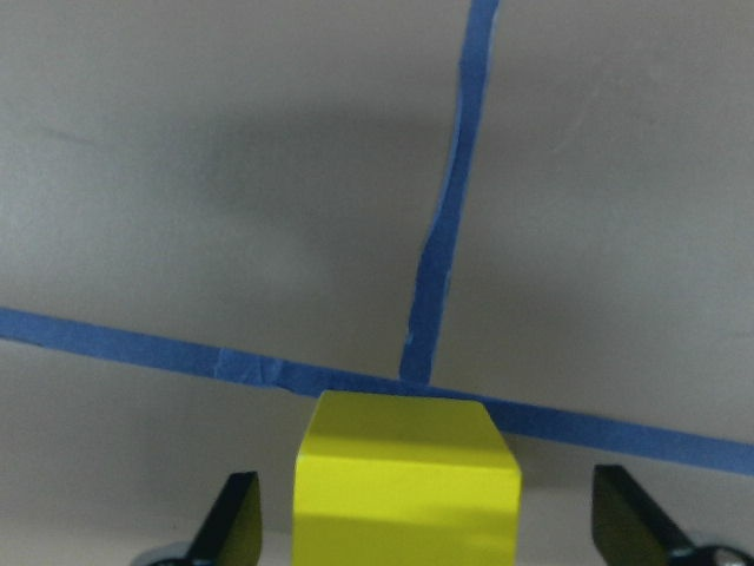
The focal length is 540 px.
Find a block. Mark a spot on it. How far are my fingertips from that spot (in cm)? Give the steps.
Where the fingertips would meet: at (422, 480), depth ≈ 16.0 cm
Block: at (409, 480), depth ≈ 12.3 cm
Forward = object depth - fingertip depth = 12.3 - 16.0 = -3.7 cm
Right of the fingertips ≈ -0.6 cm
Down from the fingertips ≈ -1.4 cm
Straight-line distance = √(forward² + right² + down²) = √((-3.7)² + (-0.6)² + (-1.4)²) = 4.0 cm
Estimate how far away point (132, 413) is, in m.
0.17
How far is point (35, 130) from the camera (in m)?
0.16
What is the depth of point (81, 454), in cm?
17.2
